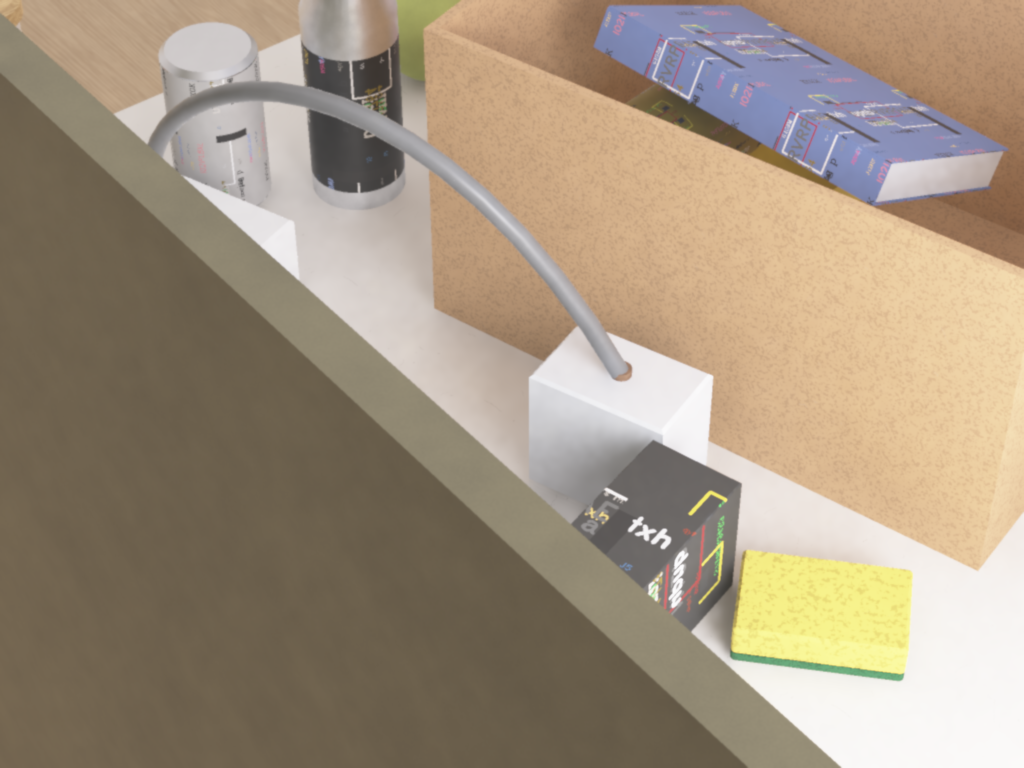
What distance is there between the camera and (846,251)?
120.4cm

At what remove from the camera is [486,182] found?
1354 mm

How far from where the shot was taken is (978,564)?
4.207ft

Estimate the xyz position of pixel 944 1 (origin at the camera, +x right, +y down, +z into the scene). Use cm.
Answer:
(28.2, -24.9, 143.6)

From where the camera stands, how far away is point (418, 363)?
1419 mm

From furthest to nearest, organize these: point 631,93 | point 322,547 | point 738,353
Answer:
point 631,93 → point 738,353 → point 322,547

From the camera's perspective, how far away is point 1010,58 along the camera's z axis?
1430 millimetres

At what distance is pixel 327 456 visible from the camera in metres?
0.746

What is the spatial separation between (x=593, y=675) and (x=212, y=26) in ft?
3.025

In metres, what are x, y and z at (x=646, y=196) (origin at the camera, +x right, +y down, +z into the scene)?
(0.078, -0.108, 1.275)

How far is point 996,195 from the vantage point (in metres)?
1.502

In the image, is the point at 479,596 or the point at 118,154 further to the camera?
the point at 118,154

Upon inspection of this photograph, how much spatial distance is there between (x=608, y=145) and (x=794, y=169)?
1.000 ft

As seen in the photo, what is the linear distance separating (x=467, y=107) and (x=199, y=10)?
1.961 meters

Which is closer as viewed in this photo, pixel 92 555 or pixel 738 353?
pixel 92 555

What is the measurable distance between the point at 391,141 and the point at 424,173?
0.375m

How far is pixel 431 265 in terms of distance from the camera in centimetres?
149.1

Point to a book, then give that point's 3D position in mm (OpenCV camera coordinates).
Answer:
(801,101), at (171, -167, 1303)
